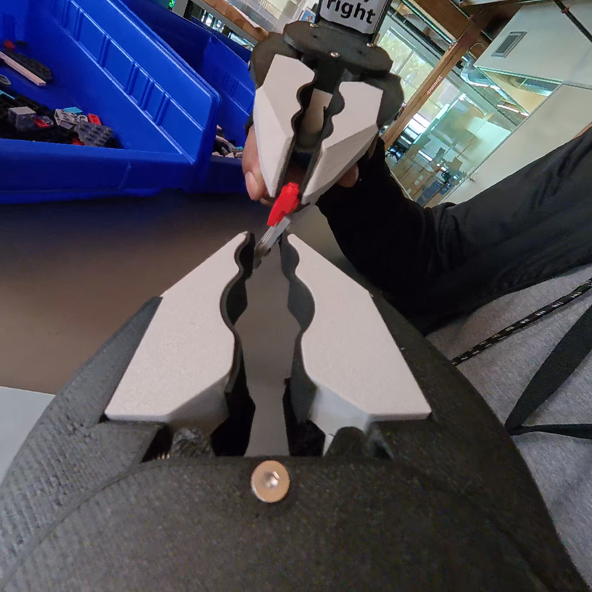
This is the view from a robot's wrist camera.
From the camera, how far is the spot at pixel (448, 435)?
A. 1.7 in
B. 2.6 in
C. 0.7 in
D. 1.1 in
B
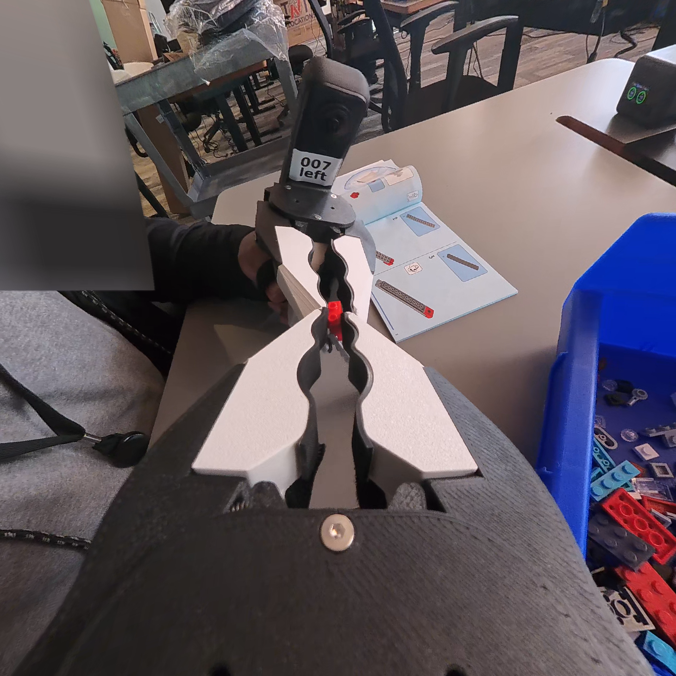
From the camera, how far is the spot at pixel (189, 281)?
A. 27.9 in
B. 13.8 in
B
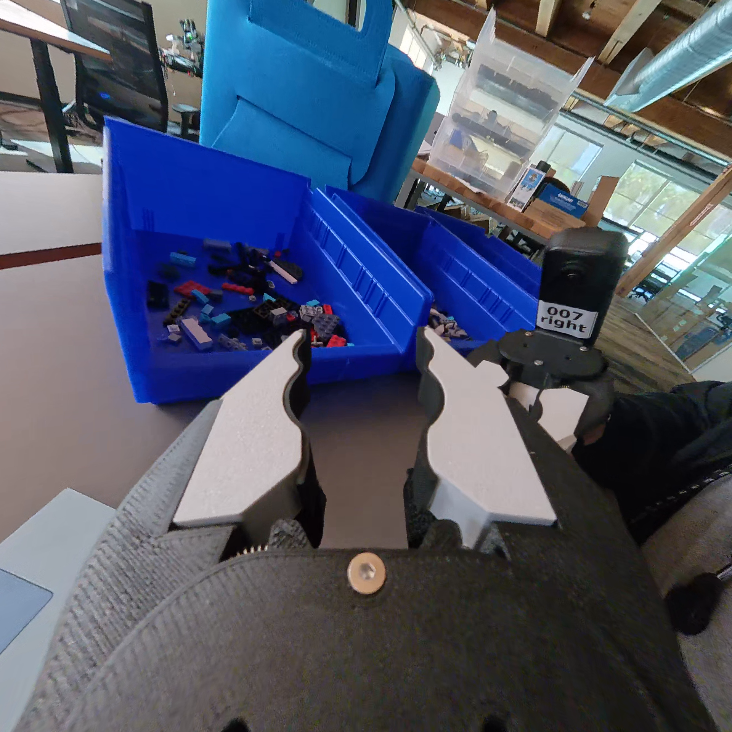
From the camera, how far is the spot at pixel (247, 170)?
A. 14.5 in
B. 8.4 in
A
